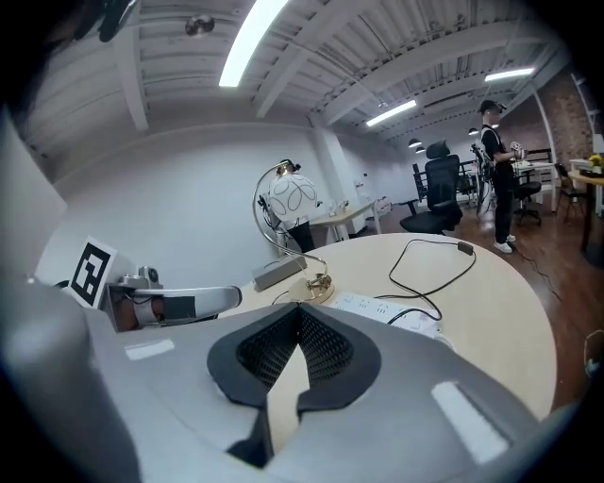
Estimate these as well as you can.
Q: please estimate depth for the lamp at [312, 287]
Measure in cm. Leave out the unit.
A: 43.3
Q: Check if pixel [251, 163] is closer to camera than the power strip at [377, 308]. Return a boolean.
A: False
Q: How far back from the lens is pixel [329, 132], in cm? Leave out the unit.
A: 265.0
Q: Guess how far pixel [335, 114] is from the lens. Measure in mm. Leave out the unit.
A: 2328
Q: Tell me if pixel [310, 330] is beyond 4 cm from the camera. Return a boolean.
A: True
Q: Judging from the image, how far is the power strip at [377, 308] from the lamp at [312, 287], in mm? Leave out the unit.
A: 219
